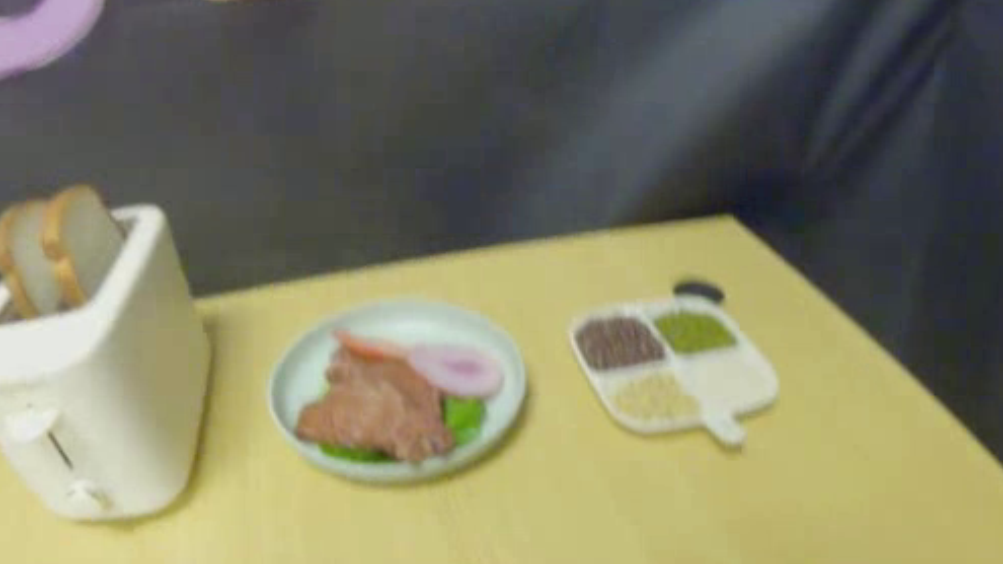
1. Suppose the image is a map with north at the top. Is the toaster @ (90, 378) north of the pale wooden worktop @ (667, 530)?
yes
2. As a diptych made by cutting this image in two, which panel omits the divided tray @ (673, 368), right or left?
left
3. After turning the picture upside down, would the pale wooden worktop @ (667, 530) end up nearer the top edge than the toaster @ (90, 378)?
yes
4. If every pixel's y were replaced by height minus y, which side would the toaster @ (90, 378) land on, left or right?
left
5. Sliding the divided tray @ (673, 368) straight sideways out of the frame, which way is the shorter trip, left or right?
right
